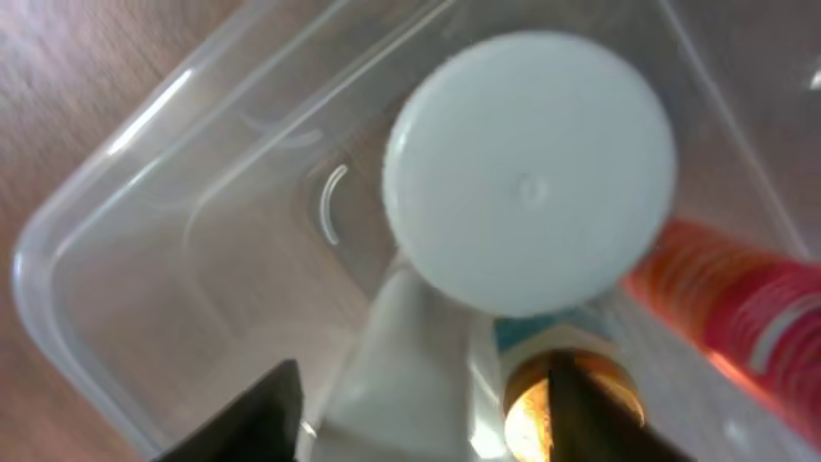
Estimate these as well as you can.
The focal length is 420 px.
Working leftmost-first in the camera view, which should be grasped before the other, the red tube or the small amber-topped bottle at (527, 420)? Answer: the small amber-topped bottle
If this photo were flipped vertically, which side of the red tube would the small amber-topped bottle at (527, 420) appear on, left or right? Answer: left
With a depth crop keeping only points closer than some threshold, which of the small amber-topped bottle at (527, 420) or the red tube could be kept while the other is removed? Answer: the red tube
Comparing closeness to the camera, which of these claims is a mistake: the small amber-topped bottle at (527, 420) is nearer or the red tube is nearer? Answer: the small amber-topped bottle is nearer
